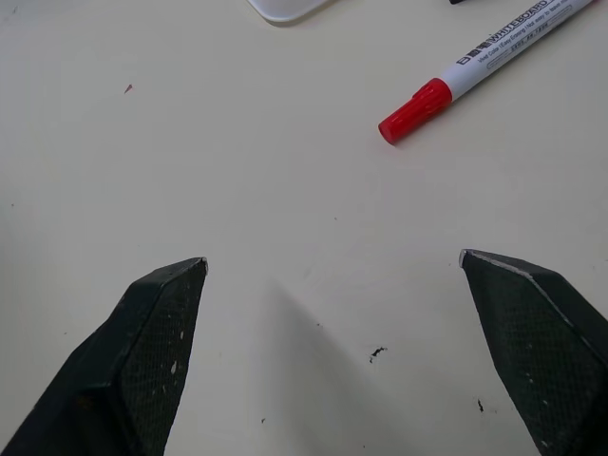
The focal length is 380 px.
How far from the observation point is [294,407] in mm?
130

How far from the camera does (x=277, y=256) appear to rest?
0.514ft

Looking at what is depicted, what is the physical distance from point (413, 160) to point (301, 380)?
10.3 centimetres

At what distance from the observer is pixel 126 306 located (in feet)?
0.223

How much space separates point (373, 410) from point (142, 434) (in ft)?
0.274

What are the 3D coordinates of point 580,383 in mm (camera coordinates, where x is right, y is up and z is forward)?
(46, -25, 60)

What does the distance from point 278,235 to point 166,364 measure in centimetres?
9.3

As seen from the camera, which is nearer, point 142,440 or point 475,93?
point 142,440

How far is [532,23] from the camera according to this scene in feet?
0.538

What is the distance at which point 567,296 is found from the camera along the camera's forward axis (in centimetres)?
6.8

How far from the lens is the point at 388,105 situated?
17.8 centimetres

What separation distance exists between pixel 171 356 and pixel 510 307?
71 mm

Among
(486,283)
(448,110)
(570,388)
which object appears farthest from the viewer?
(448,110)

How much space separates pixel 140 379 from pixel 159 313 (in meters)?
0.012

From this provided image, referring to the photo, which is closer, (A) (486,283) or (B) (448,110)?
(A) (486,283)

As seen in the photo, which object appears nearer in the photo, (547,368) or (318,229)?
(547,368)

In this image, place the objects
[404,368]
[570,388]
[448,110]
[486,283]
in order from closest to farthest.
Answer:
[570,388] < [486,283] < [404,368] < [448,110]

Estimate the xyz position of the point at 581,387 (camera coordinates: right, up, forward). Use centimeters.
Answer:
(4.6, -2.6, 6.0)

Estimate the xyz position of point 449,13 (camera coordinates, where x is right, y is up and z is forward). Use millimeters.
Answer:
(79, 112, 194)

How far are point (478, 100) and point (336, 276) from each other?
0.346 ft

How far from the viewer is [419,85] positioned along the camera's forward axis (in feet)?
0.588

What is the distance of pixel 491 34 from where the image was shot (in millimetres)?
182

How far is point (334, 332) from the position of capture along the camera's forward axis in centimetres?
13.8
